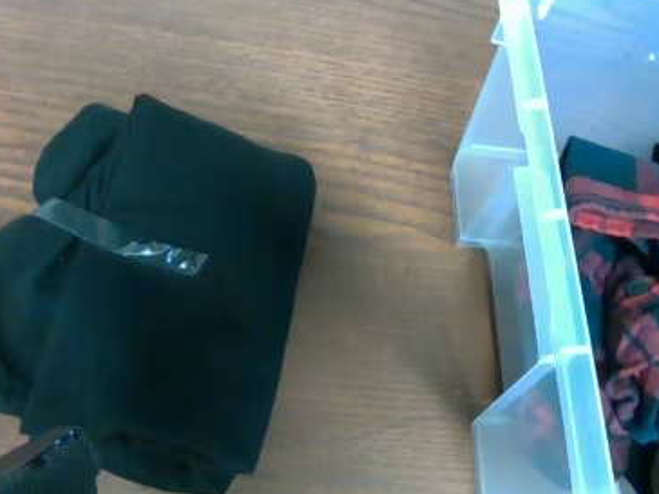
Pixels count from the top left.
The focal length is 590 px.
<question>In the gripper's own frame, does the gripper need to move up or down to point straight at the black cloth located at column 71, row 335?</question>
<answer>down</answer>
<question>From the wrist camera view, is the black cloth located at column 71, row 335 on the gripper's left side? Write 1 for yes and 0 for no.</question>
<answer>1</answer>
